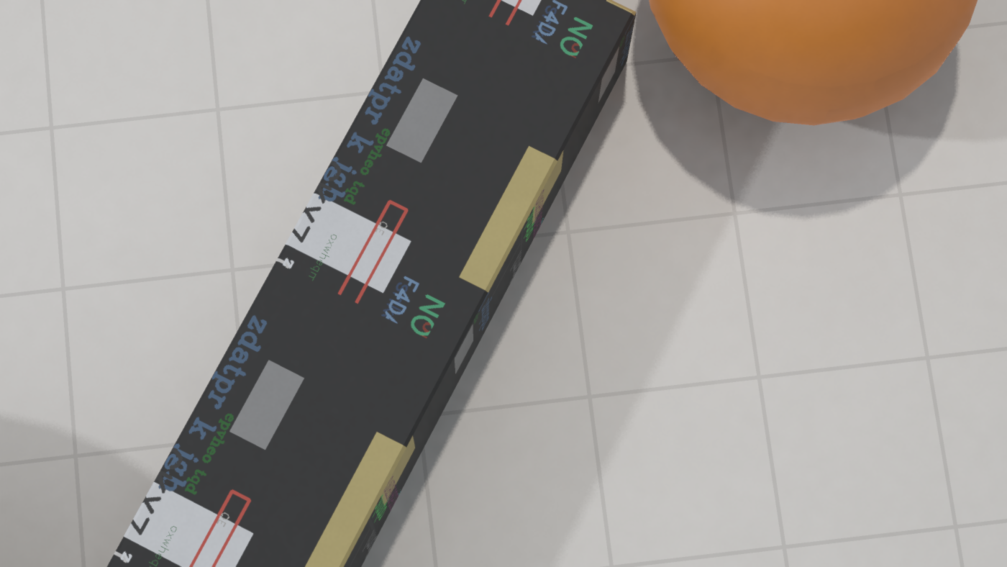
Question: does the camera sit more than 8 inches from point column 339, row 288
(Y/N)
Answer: Y

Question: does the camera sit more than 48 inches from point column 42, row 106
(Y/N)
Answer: N

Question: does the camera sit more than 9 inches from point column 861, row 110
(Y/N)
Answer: Y

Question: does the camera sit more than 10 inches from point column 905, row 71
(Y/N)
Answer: Y

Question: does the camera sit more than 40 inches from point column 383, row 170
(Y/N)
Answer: N

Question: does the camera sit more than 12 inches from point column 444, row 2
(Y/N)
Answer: Y

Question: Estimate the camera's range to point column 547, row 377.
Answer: approximately 21.2 inches

